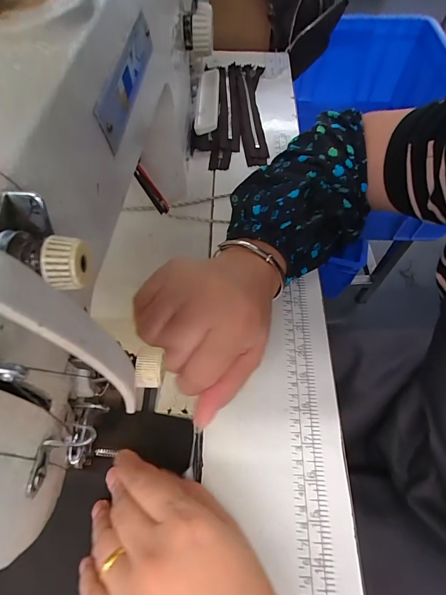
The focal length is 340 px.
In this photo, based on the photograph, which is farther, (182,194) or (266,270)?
(182,194)

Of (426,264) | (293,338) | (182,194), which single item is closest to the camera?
(293,338)

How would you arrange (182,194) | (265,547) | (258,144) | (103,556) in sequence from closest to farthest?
(103,556) < (265,547) < (182,194) < (258,144)

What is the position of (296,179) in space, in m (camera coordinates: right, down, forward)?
(0.063, -0.101, 0.290)

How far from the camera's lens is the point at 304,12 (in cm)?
55.4

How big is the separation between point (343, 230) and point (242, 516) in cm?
26.0

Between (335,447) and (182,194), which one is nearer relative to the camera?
(335,447)

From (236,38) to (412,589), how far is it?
0.771 meters

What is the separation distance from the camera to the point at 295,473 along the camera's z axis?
10.15 inches

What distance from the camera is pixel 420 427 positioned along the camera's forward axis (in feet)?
1.289

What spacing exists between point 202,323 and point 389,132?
291 mm

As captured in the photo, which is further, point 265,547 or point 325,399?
point 325,399

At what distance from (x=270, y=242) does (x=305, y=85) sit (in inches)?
29.21

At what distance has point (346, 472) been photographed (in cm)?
25.9

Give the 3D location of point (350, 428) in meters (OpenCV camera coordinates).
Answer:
(0.157, 0.161, 0.419)

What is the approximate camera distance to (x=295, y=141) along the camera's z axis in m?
0.353

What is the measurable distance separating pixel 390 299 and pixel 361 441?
2.617ft

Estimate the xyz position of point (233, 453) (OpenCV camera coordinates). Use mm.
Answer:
(8, 120, 262)

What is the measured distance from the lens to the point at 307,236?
28.1 cm

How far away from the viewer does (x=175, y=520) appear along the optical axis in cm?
18.1

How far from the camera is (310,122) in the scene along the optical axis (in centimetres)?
101.5

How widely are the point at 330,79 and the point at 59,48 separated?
91.1 cm

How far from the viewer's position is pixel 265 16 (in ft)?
1.706
